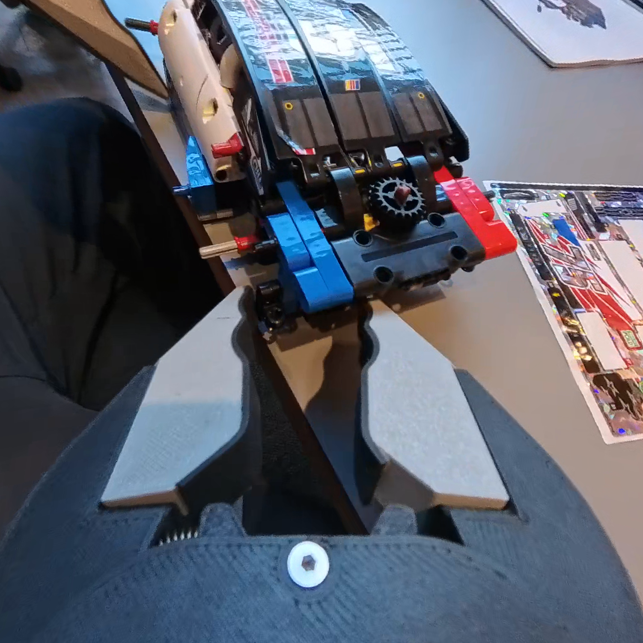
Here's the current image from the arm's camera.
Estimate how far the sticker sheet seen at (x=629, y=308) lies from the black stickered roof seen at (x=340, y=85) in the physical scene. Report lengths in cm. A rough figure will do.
around 20 cm

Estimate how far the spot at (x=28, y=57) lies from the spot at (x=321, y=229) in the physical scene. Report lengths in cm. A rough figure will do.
around 167 cm

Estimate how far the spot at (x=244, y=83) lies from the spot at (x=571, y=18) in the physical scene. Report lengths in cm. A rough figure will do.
around 42 cm

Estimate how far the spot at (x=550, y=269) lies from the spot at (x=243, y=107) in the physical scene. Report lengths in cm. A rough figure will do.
around 18 cm

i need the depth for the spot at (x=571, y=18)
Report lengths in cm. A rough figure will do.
around 36 cm

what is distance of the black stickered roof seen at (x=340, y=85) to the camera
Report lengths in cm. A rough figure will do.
around 13 cm

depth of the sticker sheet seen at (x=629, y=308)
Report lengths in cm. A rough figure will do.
around 20 cm

